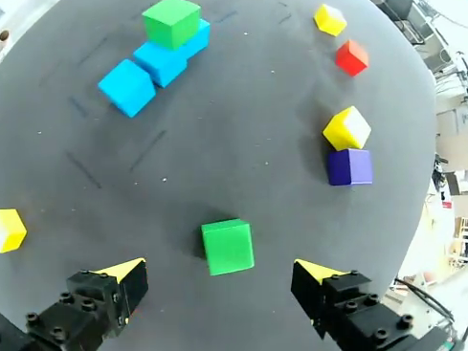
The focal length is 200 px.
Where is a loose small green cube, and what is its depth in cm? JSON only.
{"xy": [228, 247], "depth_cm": 12.1}
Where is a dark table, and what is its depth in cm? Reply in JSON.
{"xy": [191, 146], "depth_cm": 15.2}
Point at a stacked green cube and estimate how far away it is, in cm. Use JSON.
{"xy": [169, 20], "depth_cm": 9.3}
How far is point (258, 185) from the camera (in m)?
0.16
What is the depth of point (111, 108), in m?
0.14
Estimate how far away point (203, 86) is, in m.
0.15
